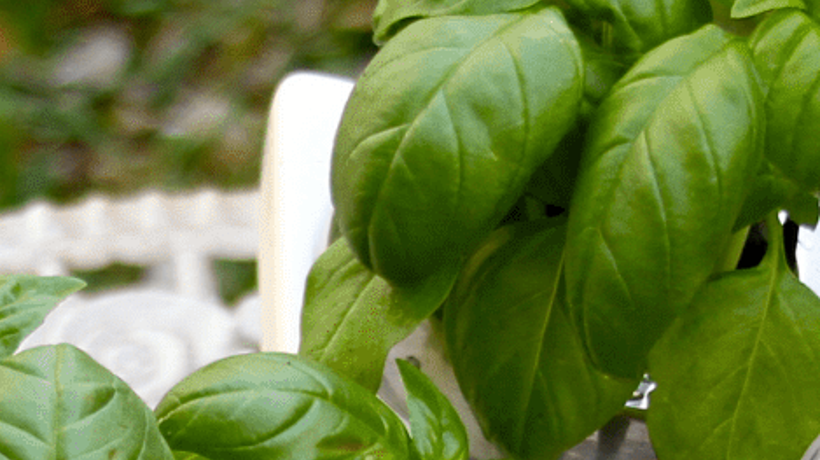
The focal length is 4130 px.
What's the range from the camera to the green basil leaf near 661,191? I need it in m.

The camera is separated from the green basil leaf near 661,191 by 0.798 metres.

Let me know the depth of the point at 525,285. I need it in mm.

The range from the camera to the point at 525,285 is 834 millimetres.

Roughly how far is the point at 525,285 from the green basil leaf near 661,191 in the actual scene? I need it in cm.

Measured in 3D, the distance from the point at 525,285 to the green basil leaf near 661,191 is 4.5 centimetres.

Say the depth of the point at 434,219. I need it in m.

The z-distance from the camera to the point at 434,219 is 0.817 metres.

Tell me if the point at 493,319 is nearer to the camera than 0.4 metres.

no

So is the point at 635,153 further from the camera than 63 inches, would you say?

no

